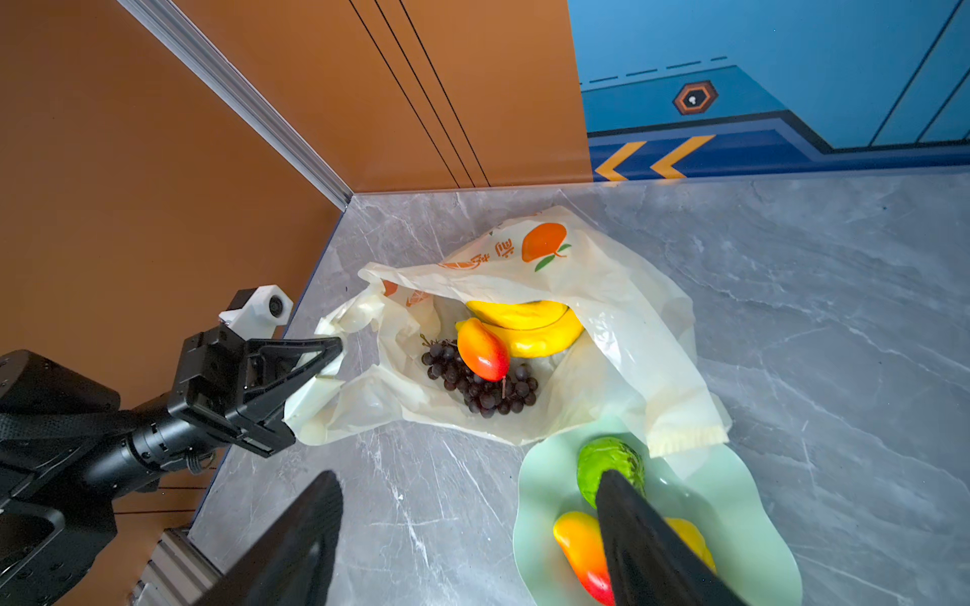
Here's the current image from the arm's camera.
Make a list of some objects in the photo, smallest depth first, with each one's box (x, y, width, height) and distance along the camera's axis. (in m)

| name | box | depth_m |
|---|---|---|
| light green plate | [513, 418, 289, 188] | 0.315 |
| red yellow mango | [553, 512, 62, 94] | 0.339 |
| green cabbage | [577, 437, 67, 72] | 0.344 |
| red yellow mango | [457, 318, 54, 63] | 0.416 |
| yellow banana | [485, 310, 99, 48] | 0.438 |
| dark purple grape bunch | [421, 340, 117, 79] | 0.439 |
| yellow banana | [467, 300, 101, 30] | 0.447 |

